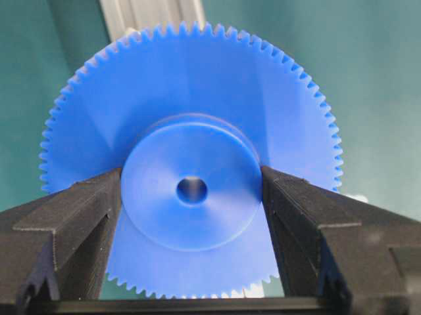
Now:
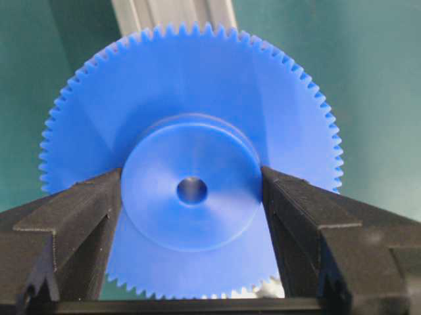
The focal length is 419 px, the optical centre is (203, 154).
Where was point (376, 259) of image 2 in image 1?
on the gripper
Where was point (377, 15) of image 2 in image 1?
out of view
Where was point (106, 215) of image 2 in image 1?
on the gripper
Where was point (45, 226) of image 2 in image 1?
on the gripper
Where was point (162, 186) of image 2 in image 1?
moved
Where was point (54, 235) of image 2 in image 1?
on the gripper
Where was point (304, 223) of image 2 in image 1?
on the gripper
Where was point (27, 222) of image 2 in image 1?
on the gripper
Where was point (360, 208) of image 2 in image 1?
on the gripper
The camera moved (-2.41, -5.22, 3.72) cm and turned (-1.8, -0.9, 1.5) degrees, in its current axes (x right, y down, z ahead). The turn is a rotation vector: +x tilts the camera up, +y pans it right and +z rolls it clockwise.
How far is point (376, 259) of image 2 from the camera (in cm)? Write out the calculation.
Same point in image 1: it moves with the camera, so can't triangulate
Estimated depth ≈ 8.5 cm
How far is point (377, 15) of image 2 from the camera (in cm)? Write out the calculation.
Same point in image 1: out of view, so can't triangulate
Estimated depth ≈ 23.6 cm
